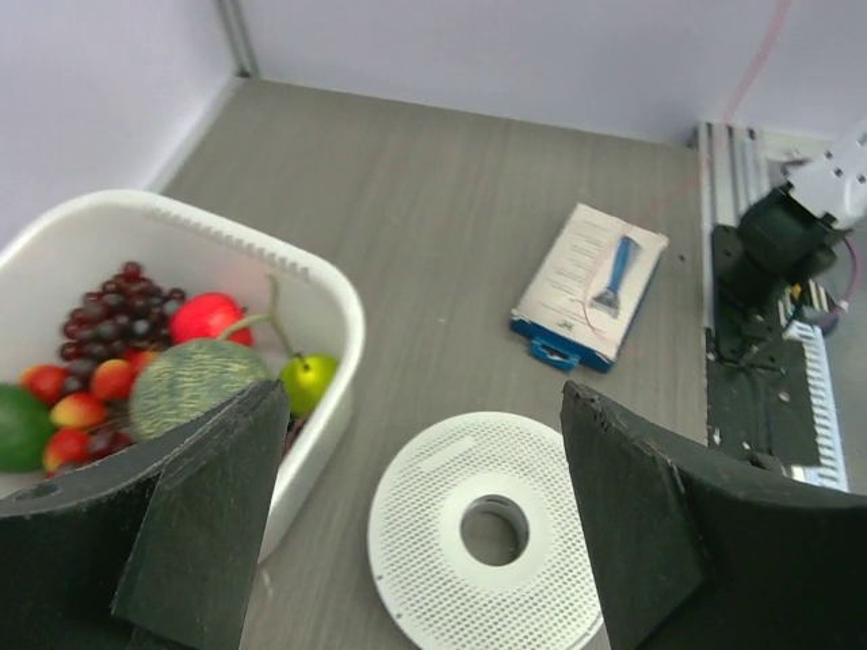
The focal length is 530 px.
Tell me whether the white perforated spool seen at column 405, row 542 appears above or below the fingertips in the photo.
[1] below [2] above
1
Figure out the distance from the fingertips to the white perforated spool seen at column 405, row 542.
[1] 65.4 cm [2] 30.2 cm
2
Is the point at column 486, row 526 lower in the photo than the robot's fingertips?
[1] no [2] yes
2
